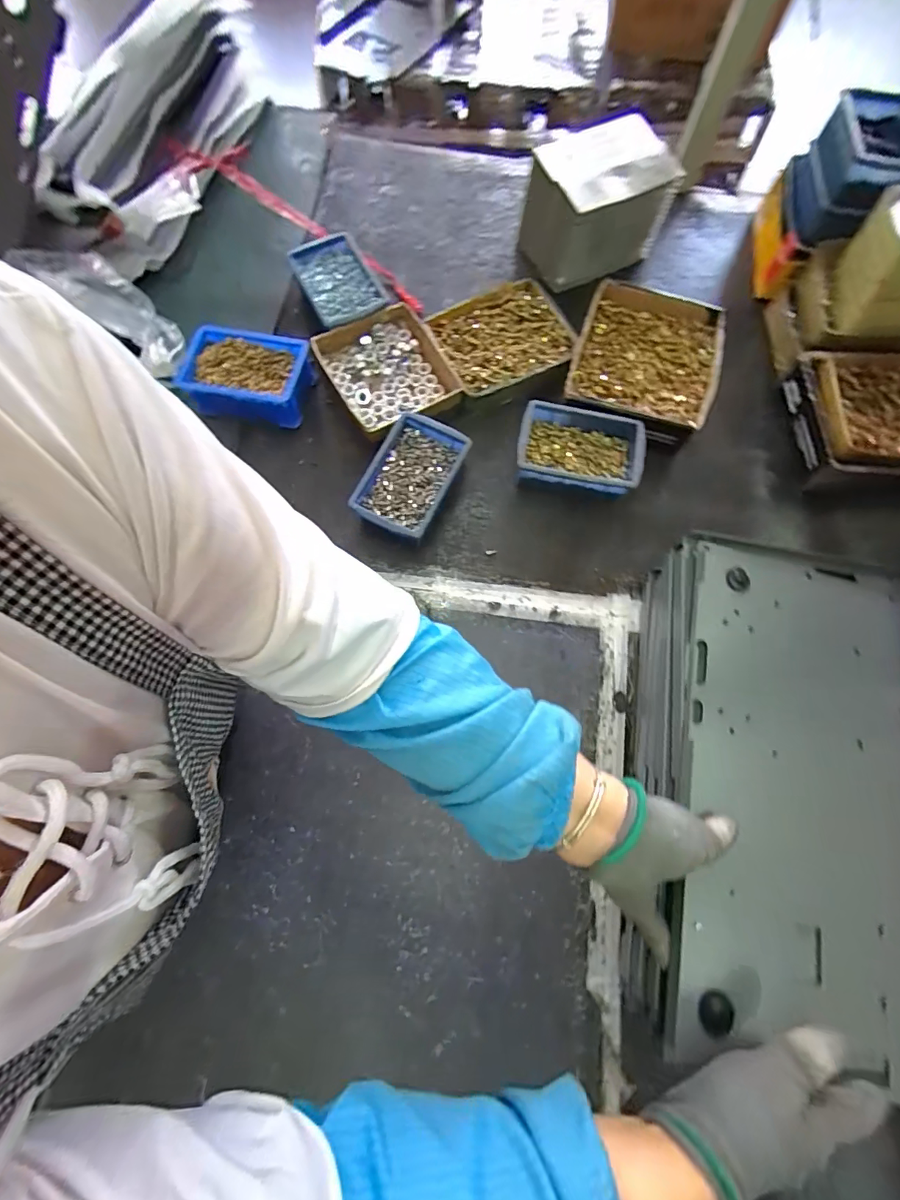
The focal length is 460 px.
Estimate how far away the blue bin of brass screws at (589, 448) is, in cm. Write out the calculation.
Edge pixels: (518, 438), (644, 461)
Physical span: about 15.7 cm
Apparent span = sqrt((644 - 518)^2 + (461 - 438)^2) = 128 px
Distance = focal length * physical span / apparent span = 460 * 15.7 / 128 = 56.4 cm
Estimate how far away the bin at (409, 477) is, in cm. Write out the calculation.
Edge pixels: (441, 423), (380, 529)
Physical span: about 14.7 cm
Apparent span = sqrt((441 - 380)^2 + (529 - 423)^2) = 122 px
Distance = focal length * physical span / apparent span = 460 * 14.7 / 122 = 55.4 cm
